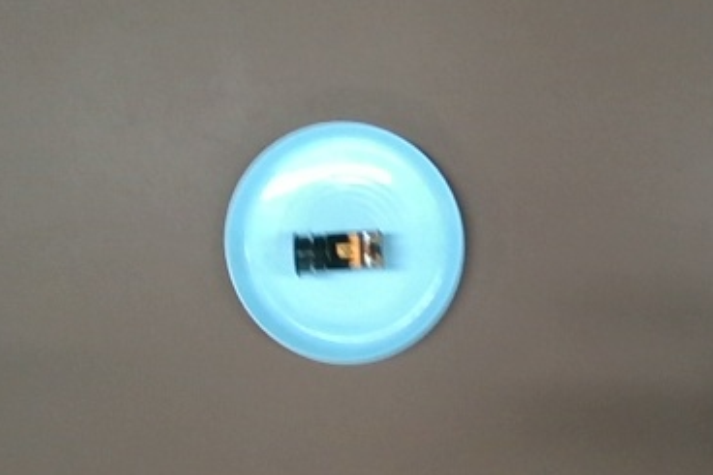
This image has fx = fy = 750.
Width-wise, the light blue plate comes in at 7.3 inches.
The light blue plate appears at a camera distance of 23.0 inches.
